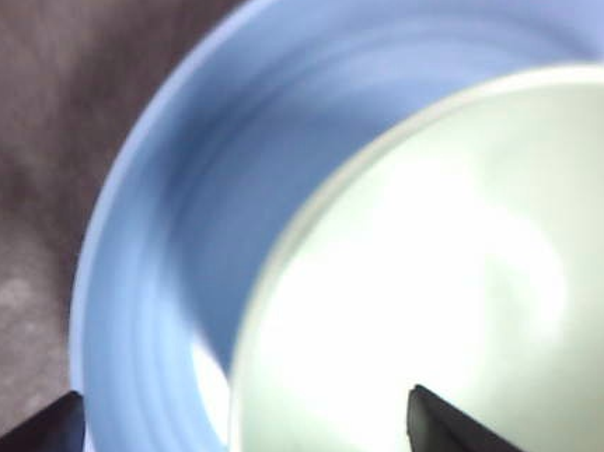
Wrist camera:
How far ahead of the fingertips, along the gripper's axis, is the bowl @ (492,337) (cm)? 6.7 cm
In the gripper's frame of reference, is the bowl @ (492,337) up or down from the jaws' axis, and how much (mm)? Down: 20 mm
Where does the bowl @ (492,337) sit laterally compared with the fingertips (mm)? Right: 73 mm
